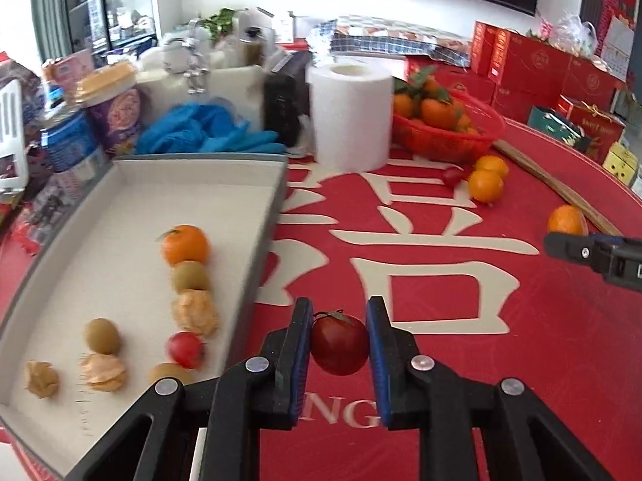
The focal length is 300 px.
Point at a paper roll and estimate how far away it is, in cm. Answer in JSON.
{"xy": [350, 117], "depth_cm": 26.2}
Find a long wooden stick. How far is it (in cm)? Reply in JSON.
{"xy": [556, 186], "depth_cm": 30.0}
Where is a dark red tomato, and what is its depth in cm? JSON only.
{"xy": [340, 344], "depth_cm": 10.5}
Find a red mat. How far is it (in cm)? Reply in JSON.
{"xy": [566, 338], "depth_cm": 17.0}
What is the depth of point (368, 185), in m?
0.289
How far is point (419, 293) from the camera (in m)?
0.203
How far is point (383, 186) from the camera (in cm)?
28.9
